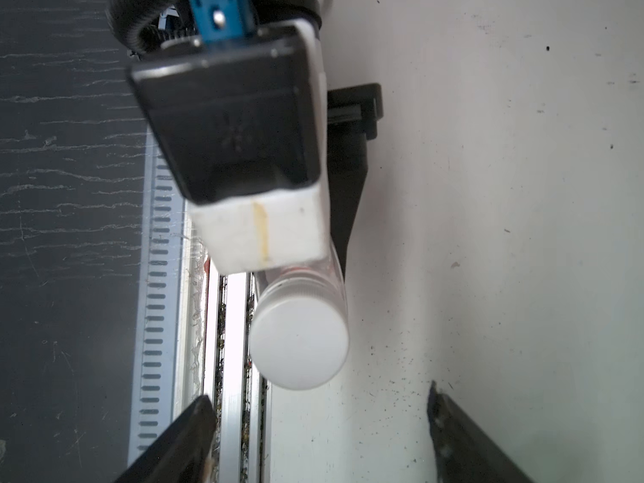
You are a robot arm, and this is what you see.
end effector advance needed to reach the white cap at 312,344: 2.3 centimetres.
